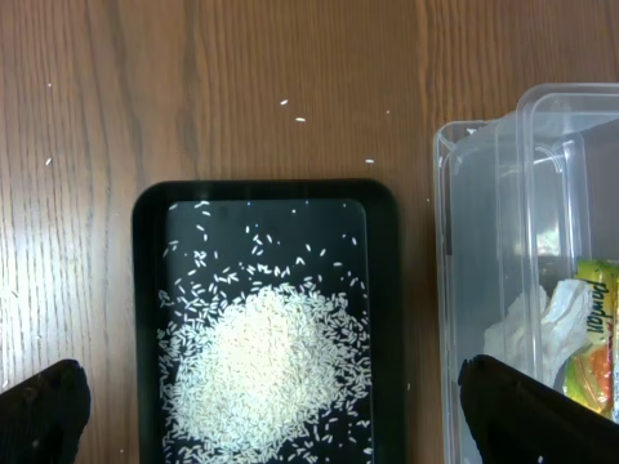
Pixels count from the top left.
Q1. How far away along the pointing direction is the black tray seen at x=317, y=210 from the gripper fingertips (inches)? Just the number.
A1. 9

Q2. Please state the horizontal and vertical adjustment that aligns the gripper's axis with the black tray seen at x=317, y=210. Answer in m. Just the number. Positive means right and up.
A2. 0.04, -0.06

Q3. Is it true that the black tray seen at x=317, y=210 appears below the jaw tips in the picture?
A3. no

